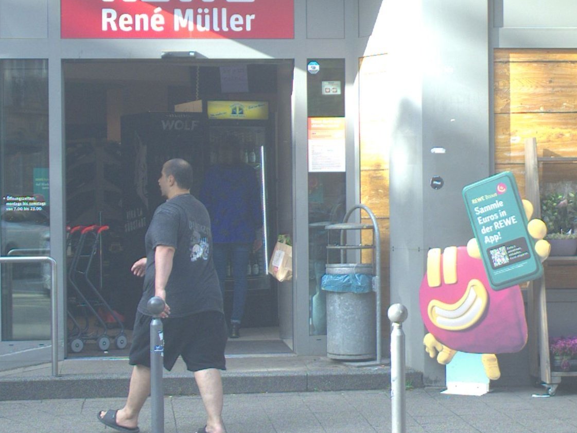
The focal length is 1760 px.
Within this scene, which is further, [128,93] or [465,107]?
[128,93]

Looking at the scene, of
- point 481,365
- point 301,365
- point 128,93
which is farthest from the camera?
point 128,93

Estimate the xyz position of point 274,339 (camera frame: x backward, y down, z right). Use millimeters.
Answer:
(-15422, 1062, -124)

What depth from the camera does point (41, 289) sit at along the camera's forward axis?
13.5 m

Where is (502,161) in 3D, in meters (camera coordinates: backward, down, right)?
(-12.68, -0.39, 1.54)

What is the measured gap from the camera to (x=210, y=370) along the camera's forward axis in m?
10.6

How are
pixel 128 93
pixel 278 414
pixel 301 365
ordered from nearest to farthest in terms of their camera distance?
1. pixel 278 414
2. pixel 301 365
3. pixel 128 93

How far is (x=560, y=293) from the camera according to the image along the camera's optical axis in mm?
12563

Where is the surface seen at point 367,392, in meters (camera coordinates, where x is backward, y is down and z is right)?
(-12.61, 1.25, 0.57)

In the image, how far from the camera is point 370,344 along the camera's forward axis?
13.1m

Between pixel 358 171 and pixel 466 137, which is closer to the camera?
pixel 466 137

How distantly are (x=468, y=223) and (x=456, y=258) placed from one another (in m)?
0.29

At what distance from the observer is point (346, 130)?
542 inches

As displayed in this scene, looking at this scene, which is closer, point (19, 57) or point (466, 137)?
point (466, 137)

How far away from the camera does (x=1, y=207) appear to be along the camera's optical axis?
44.3 feet

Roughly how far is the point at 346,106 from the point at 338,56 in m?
0.39

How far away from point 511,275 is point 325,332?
6.71ft

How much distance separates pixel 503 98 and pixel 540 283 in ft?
4.52

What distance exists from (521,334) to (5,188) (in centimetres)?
410

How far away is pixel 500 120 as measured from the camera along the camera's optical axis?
1269 cm

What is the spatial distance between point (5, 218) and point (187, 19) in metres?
2.05

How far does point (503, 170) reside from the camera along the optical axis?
41.6 ft

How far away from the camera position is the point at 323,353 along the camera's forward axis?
13741 millimetres
